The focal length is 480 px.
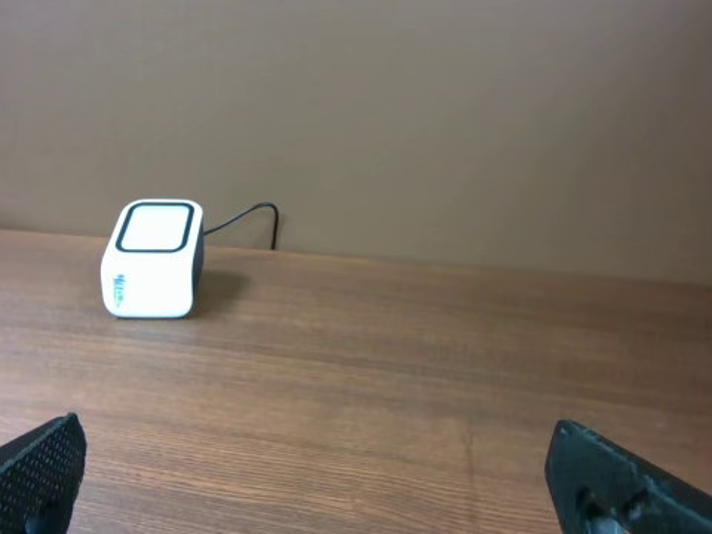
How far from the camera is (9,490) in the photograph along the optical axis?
2.69 inches

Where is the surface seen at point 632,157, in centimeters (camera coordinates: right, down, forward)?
(31.1, -12.3, 56.7)

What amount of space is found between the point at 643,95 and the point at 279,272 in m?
0.45

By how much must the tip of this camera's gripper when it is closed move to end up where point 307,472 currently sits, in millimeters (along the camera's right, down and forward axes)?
(-24, 102, 223)

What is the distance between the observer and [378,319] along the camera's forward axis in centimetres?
50.0

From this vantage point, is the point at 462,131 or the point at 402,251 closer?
the point at 462,131

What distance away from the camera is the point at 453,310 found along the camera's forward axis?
52.8cm

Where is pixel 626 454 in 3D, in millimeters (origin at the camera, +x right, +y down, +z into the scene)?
(43, 30, 80)

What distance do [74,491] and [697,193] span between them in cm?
67.6

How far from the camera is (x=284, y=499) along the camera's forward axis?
0.30 m

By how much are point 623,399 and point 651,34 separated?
0.37 m

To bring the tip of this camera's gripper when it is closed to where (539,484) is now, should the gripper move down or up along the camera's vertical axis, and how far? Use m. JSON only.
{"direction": "down", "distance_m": 0.109}

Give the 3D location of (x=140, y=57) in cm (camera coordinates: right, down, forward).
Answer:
(-25.5, -24.8, 54.6)

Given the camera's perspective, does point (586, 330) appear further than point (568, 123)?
No

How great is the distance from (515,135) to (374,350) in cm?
30.2

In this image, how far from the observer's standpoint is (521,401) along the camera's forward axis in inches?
15.83

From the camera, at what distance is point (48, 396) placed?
35.9 cm

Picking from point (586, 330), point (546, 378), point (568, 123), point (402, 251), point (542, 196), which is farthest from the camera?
point (402, 251)

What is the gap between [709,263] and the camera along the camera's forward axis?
0.62 m

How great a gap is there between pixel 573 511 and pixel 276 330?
1.304ft

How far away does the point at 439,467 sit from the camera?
332 millimetres

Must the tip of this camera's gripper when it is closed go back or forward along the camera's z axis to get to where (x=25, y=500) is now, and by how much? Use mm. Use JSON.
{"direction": "back", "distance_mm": 22}

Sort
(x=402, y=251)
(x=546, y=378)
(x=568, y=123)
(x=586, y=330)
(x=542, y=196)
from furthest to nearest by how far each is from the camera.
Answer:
(x=402, y=251)
(x=542, y=196)
(x=568, y=123)
(x=586, y=330)
(x=546, y=378)

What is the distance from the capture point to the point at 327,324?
0.49 m

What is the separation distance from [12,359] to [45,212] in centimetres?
33.0

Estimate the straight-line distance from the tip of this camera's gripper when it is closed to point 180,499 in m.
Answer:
0.24

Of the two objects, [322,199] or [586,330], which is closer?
[586,330]
